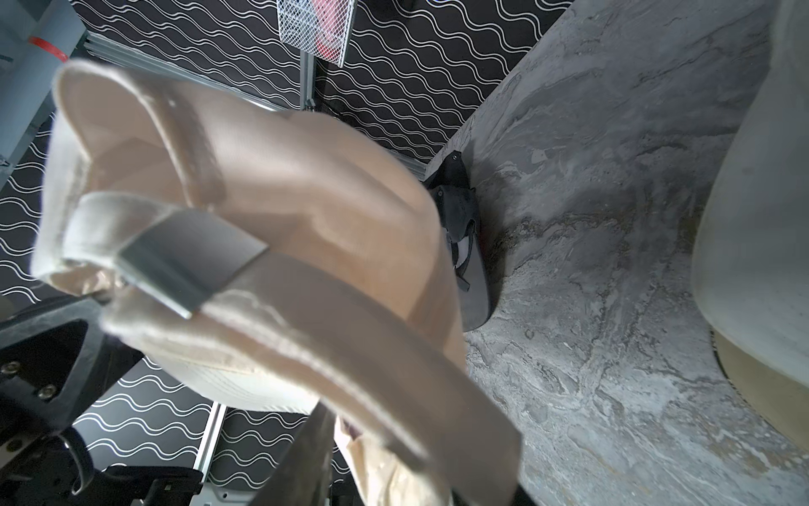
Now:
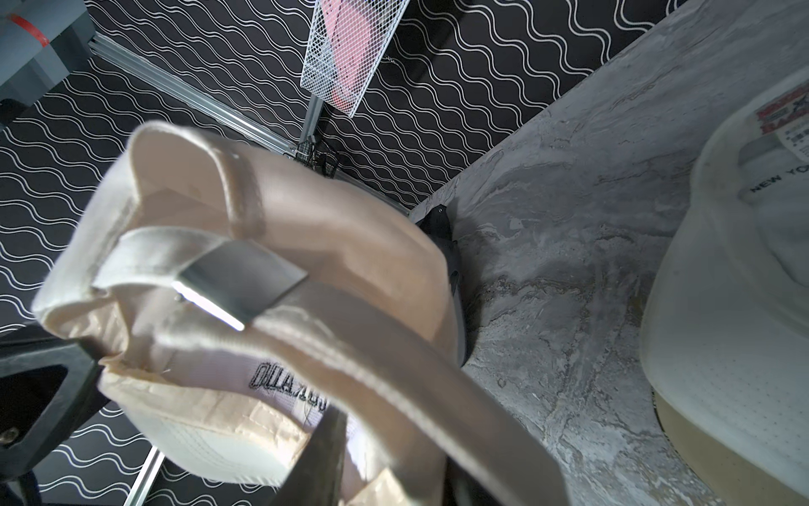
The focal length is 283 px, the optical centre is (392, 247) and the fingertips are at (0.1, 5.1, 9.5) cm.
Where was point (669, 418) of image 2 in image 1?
[734, 361]
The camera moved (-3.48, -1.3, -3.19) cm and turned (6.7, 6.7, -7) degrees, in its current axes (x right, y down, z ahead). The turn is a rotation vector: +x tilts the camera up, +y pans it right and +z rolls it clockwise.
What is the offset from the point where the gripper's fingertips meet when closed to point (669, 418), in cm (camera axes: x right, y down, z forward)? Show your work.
Same point in image 1: (734, 361)
Lens distortion: small
Corrected for the turn = (734, 361) rotated by (-6.7, -6.7, 7) degrees = (663, 422)
Disparity in x = 663 - 669 = -6 px, too small to triangulate
Depth ~ 20.4 cm
Right of the camera ~ 20.1 cm
Down from the camera ~ 11.5 cm
From the fingertips = (right, down, depth) - fingertips = (20.1, 11.5, 20.4) - (0.1, 5.1, 9.5) = (20.0, 6.4, 10.9) cm
Between the fingers? no
